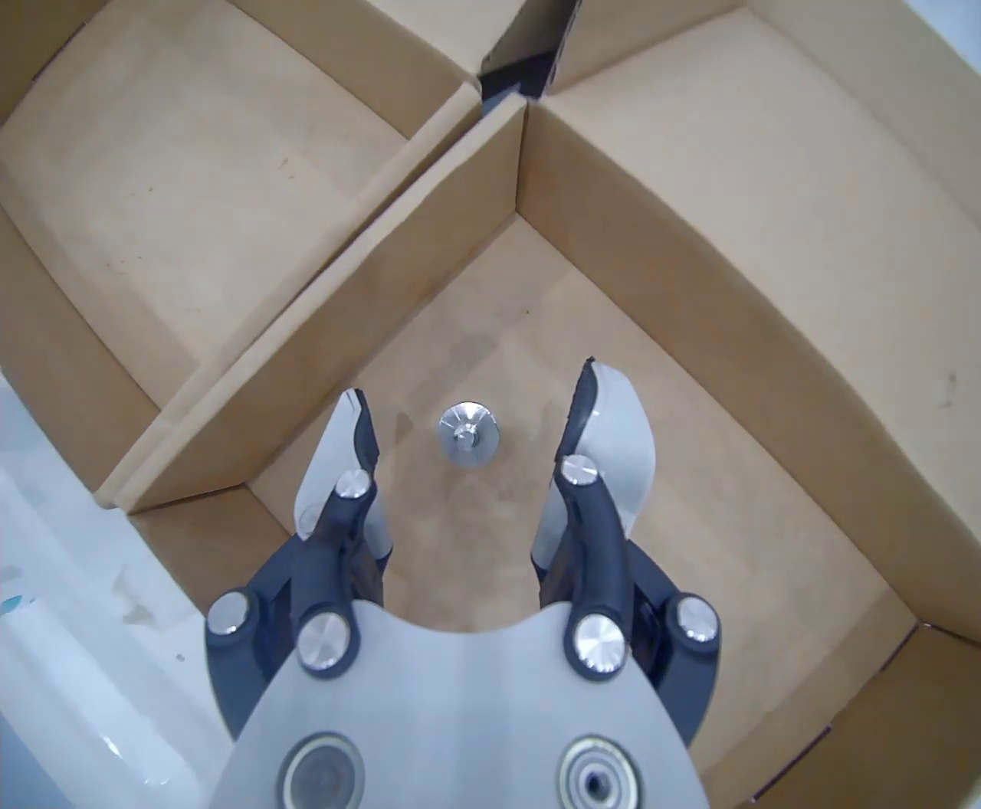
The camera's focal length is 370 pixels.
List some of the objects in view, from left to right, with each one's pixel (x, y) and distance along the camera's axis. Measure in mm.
- brown cardboard box: [174, 173]; 203 mm
- round silver metal part: [230, 611]; 67 mm
- round silver metal part: [324, 639]; 55 mm
- round silver metal part: [598, 643]; 55 mm
- round silver metal part: [698, 620]; 66 mm
- brown cardboard box: [705, 205]; 121 mm

